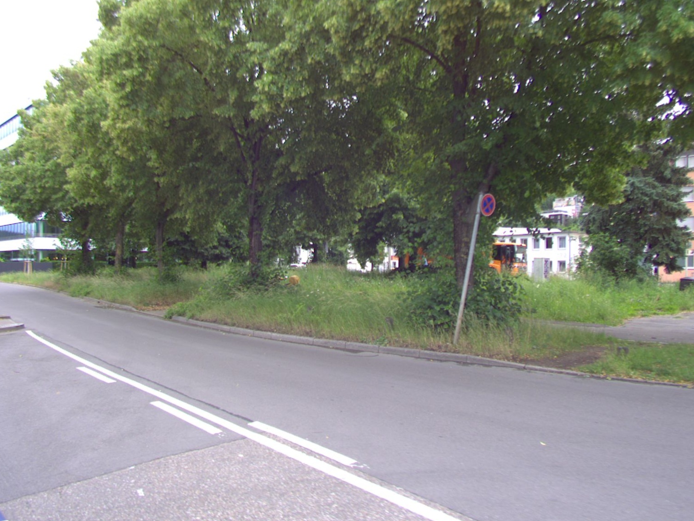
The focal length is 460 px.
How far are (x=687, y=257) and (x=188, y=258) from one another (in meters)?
35.8

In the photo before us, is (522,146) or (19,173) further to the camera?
(19,173)

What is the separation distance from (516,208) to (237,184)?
29.5ft

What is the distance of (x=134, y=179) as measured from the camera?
19.0 meters

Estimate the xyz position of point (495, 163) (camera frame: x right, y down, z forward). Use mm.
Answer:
(3217, -2066, 10124)

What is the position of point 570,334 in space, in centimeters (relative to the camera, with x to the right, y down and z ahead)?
(469, 150, 989)

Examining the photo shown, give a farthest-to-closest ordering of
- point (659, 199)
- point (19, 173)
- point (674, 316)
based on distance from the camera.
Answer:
point (19, 173)
point (659, 199)
point (674, 316)

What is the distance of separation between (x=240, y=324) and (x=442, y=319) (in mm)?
5803

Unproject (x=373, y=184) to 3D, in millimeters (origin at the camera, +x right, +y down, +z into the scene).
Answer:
(989, -2792, 17398)

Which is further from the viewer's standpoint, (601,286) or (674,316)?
(601,286)

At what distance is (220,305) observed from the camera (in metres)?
14.2

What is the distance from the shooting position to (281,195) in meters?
15.4

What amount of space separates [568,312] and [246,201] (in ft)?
35.3

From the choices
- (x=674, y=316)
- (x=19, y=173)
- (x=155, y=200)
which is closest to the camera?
(x=674, y=316)

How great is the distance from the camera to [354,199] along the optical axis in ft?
56.4

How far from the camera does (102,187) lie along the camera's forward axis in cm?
2206

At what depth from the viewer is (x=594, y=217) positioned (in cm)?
2333

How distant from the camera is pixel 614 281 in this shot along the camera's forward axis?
20046mm

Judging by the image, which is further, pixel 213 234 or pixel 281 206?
pixel 213 234

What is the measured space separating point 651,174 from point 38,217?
129ft

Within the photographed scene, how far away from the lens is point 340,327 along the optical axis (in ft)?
34.2

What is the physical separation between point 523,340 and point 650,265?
674 inches

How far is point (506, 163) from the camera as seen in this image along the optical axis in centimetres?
978
